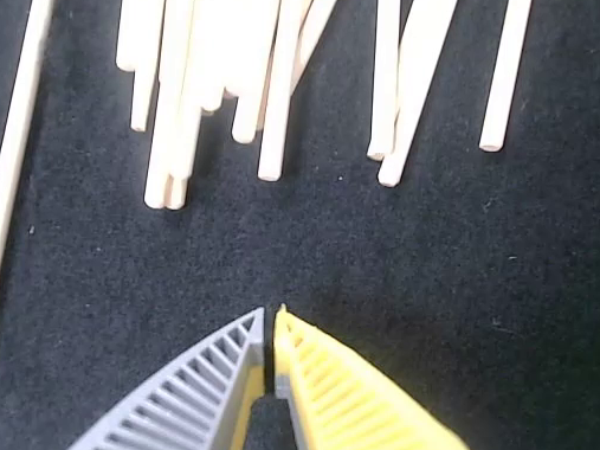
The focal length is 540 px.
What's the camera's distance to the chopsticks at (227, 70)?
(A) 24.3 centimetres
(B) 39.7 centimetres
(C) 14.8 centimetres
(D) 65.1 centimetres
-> (C) 14.8 centimetres
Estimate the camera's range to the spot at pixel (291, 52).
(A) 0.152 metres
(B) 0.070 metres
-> (A) 0.152 metres
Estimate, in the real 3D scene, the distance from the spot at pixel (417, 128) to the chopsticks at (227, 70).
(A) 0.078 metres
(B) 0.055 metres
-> (B) 0.055 metres
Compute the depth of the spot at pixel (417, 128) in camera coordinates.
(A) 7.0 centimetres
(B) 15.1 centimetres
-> (B) 15.1 centimetres
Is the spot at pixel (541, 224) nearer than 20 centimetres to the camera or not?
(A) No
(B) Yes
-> (B) Yes
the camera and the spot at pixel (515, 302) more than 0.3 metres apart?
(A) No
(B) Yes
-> (A) No
